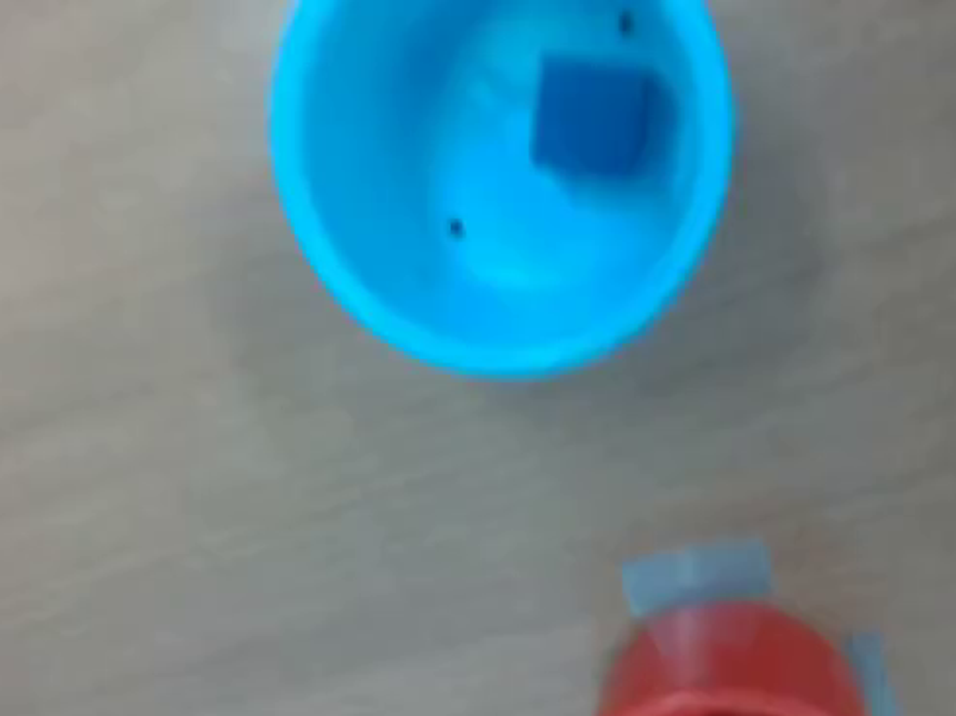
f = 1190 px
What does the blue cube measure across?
2.6 centimeters
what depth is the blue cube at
28.7 centimeters
